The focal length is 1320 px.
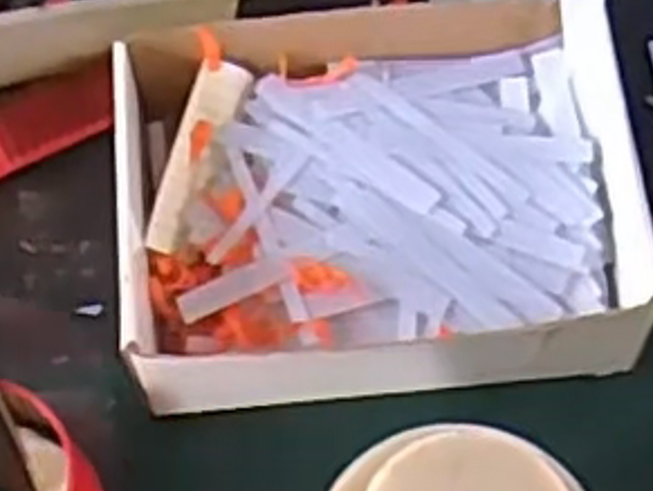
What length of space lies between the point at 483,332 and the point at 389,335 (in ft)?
0.154

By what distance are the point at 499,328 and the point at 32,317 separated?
238 millimetres

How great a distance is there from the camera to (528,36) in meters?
0.678

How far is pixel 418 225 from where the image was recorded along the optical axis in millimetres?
640

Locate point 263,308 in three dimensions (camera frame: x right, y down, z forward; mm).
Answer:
(-30, 30, 627)

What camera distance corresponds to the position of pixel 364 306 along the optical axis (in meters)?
0.630

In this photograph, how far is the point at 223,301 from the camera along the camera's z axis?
0.633 metres

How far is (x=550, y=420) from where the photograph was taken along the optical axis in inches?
24.57

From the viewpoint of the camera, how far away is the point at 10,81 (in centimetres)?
71.0

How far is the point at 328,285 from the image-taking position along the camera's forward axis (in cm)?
63.2

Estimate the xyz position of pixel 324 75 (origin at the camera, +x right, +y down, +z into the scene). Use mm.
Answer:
(-1, -86, 677)

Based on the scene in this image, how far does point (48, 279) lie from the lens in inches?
26.98

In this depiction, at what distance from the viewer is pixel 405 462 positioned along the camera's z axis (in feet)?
1.541

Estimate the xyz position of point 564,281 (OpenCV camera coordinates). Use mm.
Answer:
(115, 17, 634)

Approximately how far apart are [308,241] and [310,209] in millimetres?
17
